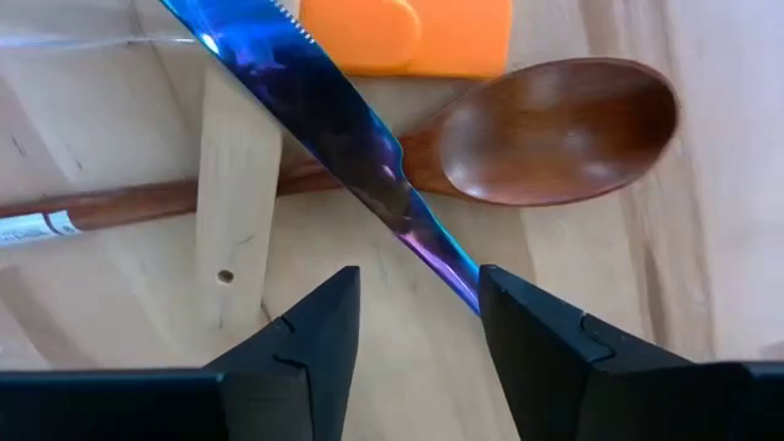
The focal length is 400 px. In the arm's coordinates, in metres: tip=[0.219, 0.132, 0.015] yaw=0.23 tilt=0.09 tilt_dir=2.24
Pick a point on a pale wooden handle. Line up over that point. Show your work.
Pale wooden handle: at (232, 196)
Where the gripper would land: (425, 261)
Gap right in the picture ≈ -0.060 m
Gap up in the picture ≈ 0.020 m
Picture right, in the arm's axes = (cos(yaw), sin(yaw)) = (cos(0.23), sin(0.23)) = (0.974, 0.228)
Picture up, in the arm's axes = (-sin(yaw), cos(yaw)) = (-0.228, 0.974)
Move = gap right × picture right + gap up × picture up = -0.060 × (0.974, 0.228) + 0.020 × (-0.228, 0.974) = (-0.063, 0.006) m
Goal = tip + move = (0.219, 0.132) + (-0.063, 0.006) = (0.156, 0.138) m
Distance to move = √((-0.063)² + 0.006²) = 0.063 m
Lined up before moving (within 0.02 m)? 0.063 ≥ 0.02, so no
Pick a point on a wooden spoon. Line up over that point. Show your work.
Wooden spoon: at (551, 129)
Where the gripper would land: (425, 261)
Gap right in the picture ≈ 0.034 m
Gap up in the picture ≈ 0.041 m
Picture right, in the arm's axes = (cos(yaw), sin(yaw)) = (cos(0.23), sin(0.23)) = (0.974, 0.228)
Picture up, in the arm's axes = (-sin(yaw), cos(yaw)) = (-0.228, 0.974)
Move = gap right × picture right + gap up × picture up = 0.034 × (0.974, 0.228) + 0.041 × (-0.228, 0.974) = (0.024, 0.048) m
Goal = tip + move = (0.219, 0.132) + (0.024, 0.048) = (0.243, 0.180) m
Distance to move = √(0.024² + 0.048²) = 0.054 m
Lined up before moving (within 0.02 m)? 0.054 ≥ 0.02, so no
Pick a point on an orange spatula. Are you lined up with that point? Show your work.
Orange spatula: at (404, 32)
Where the gripper would land: (425, 261)
Gap right in the picture ≈ -0.008 m
Gap up in the picture ≈ 0.067 m
Picture right, in the arm's axes = (cos(yaw), sin(yaw)) = (cos(0.23), sin(0.23)) = (0.974, 0.228)
Picture up, in the arm's axes = (-sin(yaw), cos(yaw)) = (-0.228, 0.974)
Move = gap right × picture right + gap up × picture up = -0.008 × (0.974, 0.228) + 0.067 × (-0.228, 0.974) = (-0.023, 0.063) m
Goal = tip + move = (0.219, 0.132) + (-0.023, 0.063) = (0.196, 0.195) m
Distance to move = √((-0.023)² + 0.063²) = 0.067 m
Lined up (within 0.02 m)? 0.067 ≥ 0.02, so no
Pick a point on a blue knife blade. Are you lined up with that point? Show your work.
Blue knife blade: at (331, 123)
Where the gripper would land: (425, 261)
Gap right in the picture ≈ -0.027 m
Gap up in the picture ≈ 0.042 m
Picture right, in the arm's axes = (cos(yaw), sin(yaw)) = (cos(0.23), sin(0.23)) = (0.974, 0.228)
Picture up, in the arm's axes = (-sin(yaw), cos(yaw)) = (-0.228, 0.974)
Move = gap right × picture right + gap up × picture up = -0.027 × (0.974, 0.228) + 0.042 × (-0.228, 0.974) = (-0.036, 0.035) m
Goal = tip + move = (0.219, 0.132) + (-0.036, 0.035) = (0.183, 0.167) m
Distance to move = √((-0.036)² + 0.035²) = 0.050 m
Lined up (within 0.02 m)? 0.050 ≥ 0.02, so no
